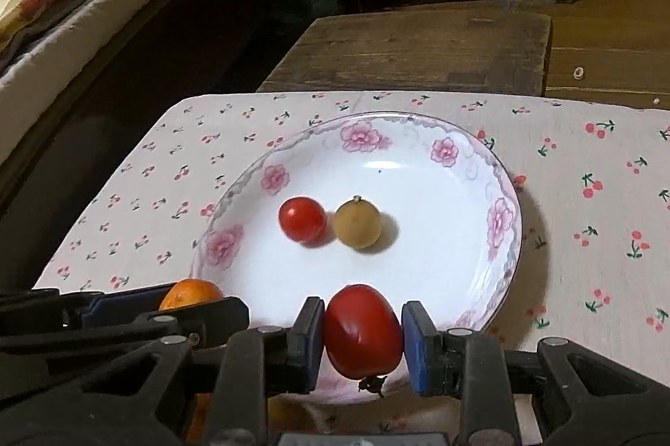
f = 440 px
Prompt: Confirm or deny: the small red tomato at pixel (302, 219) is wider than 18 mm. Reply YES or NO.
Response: YES

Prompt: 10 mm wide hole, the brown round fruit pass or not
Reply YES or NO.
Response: NO

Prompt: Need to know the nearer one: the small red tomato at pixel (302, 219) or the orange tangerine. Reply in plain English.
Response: In the depth comparison of the small red tomato at pixel (302, 219) and the orange tangerine, the closer one is the orange tangerine.

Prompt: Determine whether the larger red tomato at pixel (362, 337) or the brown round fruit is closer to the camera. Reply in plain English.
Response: Depth-wise, of the larger red tomato at pixel (362, 337) and the brown round fruit, the nearer is the larger red tomato.

